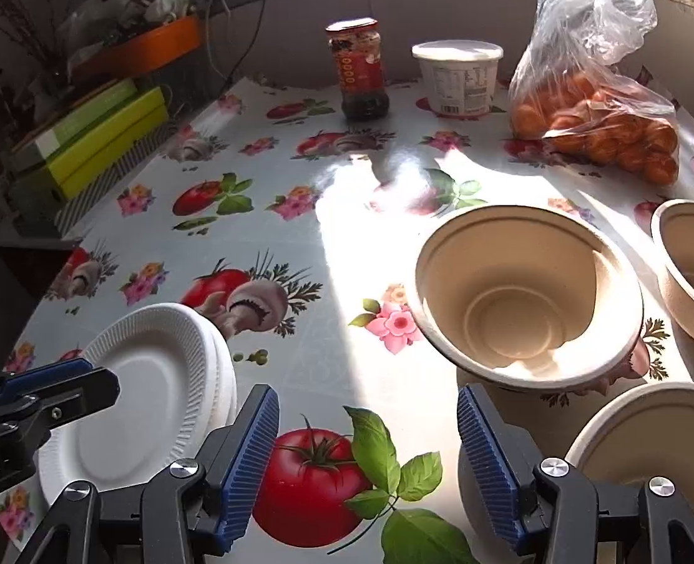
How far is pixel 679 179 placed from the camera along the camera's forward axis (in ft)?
0.948

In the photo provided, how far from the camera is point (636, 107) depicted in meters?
0.285

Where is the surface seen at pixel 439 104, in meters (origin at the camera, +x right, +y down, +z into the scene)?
(0.119, -0.232, 0.453)

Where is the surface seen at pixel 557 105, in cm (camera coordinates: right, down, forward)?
(22.5, -19.3, 33.9)

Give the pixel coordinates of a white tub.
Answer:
[456,77]

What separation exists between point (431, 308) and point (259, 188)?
273mm

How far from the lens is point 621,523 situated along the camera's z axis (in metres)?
0.055

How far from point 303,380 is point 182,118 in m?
0.700

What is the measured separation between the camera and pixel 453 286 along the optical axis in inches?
8.89

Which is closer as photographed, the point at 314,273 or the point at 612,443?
the point at 612,443

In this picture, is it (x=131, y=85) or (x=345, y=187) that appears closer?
(x=345, y=187)

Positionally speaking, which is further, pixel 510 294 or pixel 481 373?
pixel 510 294

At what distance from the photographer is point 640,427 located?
130 millimetres

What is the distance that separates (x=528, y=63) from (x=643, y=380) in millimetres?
337

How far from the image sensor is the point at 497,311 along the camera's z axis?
0.225 m

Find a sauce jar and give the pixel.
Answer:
(362, 68)

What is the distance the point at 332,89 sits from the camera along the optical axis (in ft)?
2.060

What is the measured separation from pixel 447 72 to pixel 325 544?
47.5cm

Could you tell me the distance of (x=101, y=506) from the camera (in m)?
0.062
